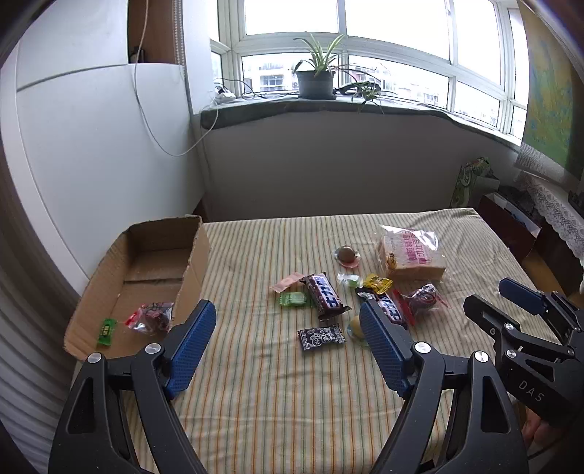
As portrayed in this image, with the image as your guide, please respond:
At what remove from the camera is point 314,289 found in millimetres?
274

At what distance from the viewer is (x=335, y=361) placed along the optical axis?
21.5cm

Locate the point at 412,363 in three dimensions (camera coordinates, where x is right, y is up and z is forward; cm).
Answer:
(4.5, -4.4, 6.4)

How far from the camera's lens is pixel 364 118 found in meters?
0.645

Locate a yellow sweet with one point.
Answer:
(356, 326)

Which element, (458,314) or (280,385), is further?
(458,314)

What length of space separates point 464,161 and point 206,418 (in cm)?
114.1

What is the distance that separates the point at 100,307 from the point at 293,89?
1.484 meters

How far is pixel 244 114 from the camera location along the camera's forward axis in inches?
25.64

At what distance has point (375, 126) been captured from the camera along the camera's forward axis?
0.660m

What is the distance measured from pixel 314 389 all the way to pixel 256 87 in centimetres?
154.0

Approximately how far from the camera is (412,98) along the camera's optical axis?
1.173 metres

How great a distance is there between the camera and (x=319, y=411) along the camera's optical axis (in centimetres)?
17.2

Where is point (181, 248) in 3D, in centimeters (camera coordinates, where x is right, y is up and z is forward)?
(-18.8, -1.1, 36.7)

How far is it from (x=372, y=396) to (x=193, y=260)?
10.51 inches

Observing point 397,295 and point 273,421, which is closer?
point 273,421

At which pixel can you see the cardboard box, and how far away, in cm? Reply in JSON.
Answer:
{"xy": [146, 262], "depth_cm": 34.1}

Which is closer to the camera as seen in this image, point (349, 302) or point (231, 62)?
point (349, 302)

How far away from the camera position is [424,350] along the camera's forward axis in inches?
2.60
